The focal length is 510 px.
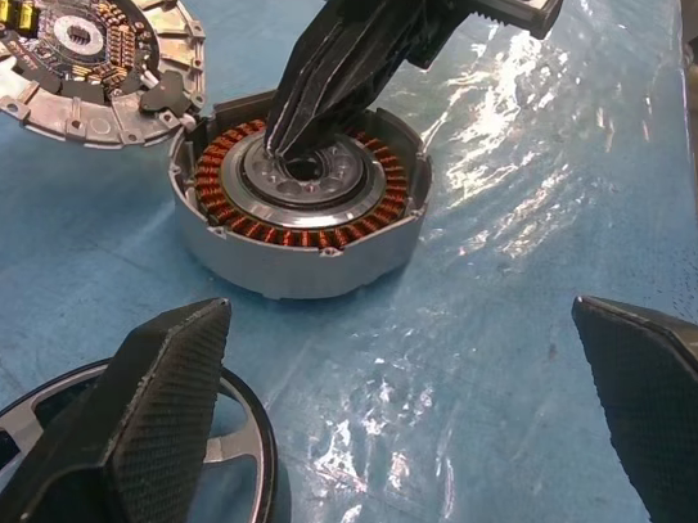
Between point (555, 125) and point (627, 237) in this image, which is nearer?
point (627, 237)

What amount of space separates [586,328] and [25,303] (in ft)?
0.546

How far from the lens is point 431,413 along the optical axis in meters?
0.154

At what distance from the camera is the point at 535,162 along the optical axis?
0.252m

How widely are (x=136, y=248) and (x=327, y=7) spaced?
112 millimetres

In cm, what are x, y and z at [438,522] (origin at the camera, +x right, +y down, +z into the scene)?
(2.4, 7.0, 13.3)

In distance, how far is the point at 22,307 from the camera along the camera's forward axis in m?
0.163

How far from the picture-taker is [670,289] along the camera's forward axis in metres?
0.204

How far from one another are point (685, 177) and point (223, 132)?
0.757 feet

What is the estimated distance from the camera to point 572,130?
278 millimetres

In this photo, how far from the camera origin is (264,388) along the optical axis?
0.152 metres

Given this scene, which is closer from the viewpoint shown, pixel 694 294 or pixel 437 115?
pixel 694 294

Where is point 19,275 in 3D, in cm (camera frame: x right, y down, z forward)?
(-11.3, 0.5, 17.0)

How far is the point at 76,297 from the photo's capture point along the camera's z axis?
0.168 metres

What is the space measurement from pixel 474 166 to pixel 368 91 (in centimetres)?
8.4

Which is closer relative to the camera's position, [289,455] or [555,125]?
[289,455]

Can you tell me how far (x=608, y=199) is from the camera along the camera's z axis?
0.239m

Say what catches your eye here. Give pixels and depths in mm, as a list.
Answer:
- lid (70, 41): 174 mm
